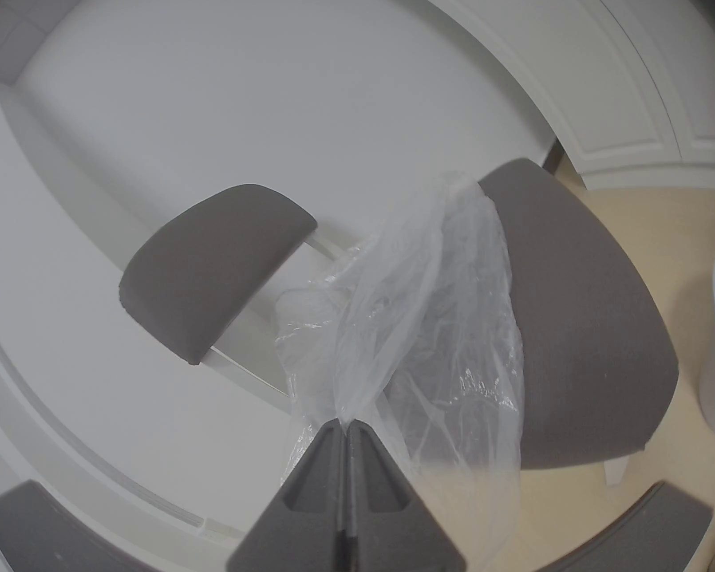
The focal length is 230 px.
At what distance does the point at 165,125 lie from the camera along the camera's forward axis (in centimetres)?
47.6

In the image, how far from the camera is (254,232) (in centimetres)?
38.9

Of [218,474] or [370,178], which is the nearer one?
[218,474]

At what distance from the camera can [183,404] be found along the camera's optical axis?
0.40 metres

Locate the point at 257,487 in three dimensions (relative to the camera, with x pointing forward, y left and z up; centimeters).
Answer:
(41.8, 25.0, -51.0)

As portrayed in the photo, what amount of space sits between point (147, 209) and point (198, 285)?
50.2cm

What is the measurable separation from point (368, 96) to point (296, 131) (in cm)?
25.6

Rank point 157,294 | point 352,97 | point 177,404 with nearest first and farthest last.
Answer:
point 157,294
point 177,404
point 352,97

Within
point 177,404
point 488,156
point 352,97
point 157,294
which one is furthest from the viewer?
point 488,156

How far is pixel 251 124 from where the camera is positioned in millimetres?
545

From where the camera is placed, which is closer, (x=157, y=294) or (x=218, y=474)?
(x=157, y=294)

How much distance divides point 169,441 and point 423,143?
1.10 meters

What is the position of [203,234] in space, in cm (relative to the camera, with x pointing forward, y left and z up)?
(33.5, 25.6, 9.0)

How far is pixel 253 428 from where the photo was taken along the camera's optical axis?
0.43 m

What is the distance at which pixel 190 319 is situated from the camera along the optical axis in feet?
0.85

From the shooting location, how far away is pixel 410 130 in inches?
25.43

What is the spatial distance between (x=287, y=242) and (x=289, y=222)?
51 millimetres

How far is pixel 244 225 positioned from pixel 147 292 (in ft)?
0.67

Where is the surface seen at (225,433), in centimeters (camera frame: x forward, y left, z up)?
(41.1, 30.2, -33.4)

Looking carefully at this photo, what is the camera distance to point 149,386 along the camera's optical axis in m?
0.36

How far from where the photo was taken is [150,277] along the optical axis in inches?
10.06

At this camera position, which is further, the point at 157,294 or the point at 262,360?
the point at 262,360

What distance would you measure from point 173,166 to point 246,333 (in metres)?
0.54
